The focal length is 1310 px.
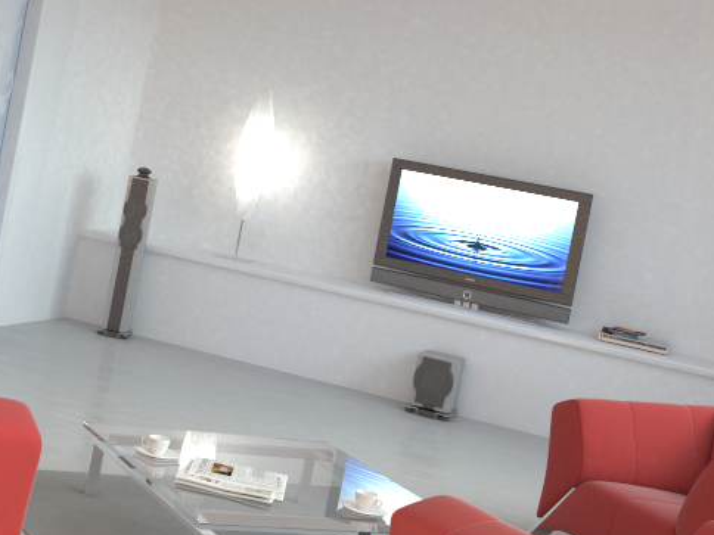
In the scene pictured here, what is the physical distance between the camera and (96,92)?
9.05 m

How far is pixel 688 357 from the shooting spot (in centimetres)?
871

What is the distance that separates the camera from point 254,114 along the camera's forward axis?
9.18m

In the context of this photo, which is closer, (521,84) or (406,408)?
(406,408)

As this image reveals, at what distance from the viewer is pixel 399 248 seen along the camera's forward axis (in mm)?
9089

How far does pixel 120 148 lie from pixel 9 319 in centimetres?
173

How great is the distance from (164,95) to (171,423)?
12.3 ft

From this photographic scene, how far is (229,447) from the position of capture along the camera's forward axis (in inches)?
203

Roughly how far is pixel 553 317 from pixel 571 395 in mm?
604

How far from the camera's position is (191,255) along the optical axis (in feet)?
29.7

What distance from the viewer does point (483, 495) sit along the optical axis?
6.56m

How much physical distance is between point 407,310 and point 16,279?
2.59 m

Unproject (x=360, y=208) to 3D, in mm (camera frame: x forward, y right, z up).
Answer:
(9404, 24, 424)

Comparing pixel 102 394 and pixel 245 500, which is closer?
pixel 245 500

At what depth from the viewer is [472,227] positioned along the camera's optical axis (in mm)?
8962

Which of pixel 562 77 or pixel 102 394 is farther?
pixel 562 77

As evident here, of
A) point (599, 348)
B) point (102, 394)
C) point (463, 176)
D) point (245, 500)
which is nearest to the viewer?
point (245, 500)

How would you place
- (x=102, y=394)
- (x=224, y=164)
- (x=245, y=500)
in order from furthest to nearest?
(x=224, y=164), (x=102, y=394), (x=245, y=500)

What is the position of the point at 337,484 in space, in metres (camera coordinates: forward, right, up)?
(4.93, -0.08, -0.80)

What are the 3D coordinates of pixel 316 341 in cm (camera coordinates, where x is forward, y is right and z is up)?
(889, -28, -49)

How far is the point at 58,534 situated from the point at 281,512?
2.68ft

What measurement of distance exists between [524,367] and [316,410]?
1501mm

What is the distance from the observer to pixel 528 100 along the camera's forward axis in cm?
909
